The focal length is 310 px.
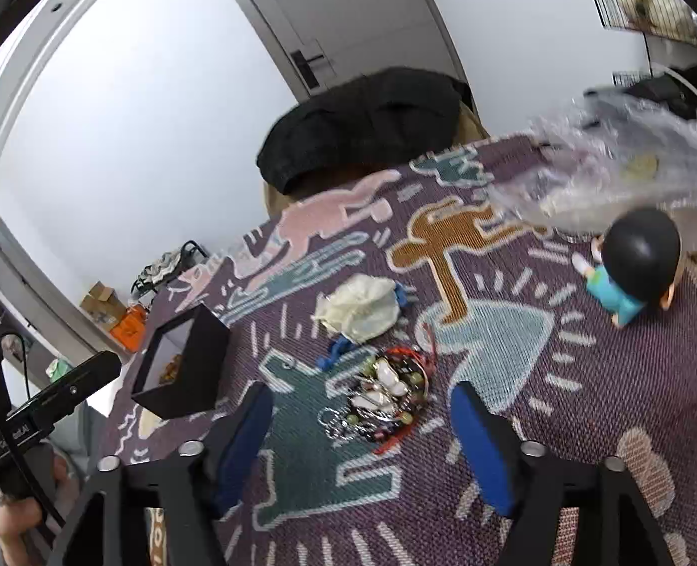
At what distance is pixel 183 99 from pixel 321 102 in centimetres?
125.0

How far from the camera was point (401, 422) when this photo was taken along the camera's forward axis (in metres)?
0.195

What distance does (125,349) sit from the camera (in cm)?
227.1

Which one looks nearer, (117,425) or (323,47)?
(117,425)

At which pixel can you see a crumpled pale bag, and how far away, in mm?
[360,306], 262 mm

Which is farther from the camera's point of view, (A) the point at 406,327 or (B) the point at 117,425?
(B) the point at 117,425

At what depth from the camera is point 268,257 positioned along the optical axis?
48.1 centimetres

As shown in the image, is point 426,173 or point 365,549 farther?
point 426,173

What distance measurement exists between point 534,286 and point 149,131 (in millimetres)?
1967

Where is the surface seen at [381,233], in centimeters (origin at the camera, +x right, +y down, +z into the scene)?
(4.0, -6.2, 38.1)

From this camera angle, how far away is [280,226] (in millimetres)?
496

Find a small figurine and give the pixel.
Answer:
(631, 268)

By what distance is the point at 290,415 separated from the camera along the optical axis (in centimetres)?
24.6

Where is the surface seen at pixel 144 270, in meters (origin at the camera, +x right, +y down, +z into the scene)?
(-1.434, -0.118, 1.827)

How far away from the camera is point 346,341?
269mm

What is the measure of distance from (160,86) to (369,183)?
1.628m

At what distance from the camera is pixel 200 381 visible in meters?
0.292

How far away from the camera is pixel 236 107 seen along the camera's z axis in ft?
4.574

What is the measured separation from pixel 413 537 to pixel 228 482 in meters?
0.138
